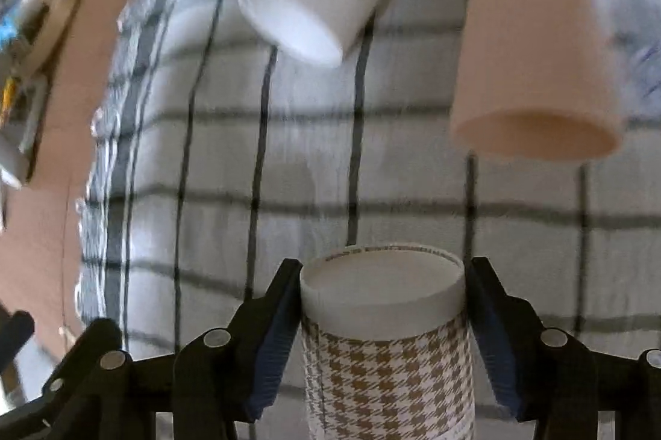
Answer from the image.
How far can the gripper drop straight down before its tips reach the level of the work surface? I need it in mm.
54 mm
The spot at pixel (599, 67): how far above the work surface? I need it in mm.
62 mm
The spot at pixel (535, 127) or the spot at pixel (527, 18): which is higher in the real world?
the spot at pixel (527, 18)
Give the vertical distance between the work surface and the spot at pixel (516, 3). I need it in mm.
61 mm
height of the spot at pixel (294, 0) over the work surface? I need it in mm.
61 mm
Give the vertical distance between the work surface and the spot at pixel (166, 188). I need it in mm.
0 mm
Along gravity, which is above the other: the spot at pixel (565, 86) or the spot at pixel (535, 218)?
the spot at pixel (565, 86)
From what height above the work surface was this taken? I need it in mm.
185 mm
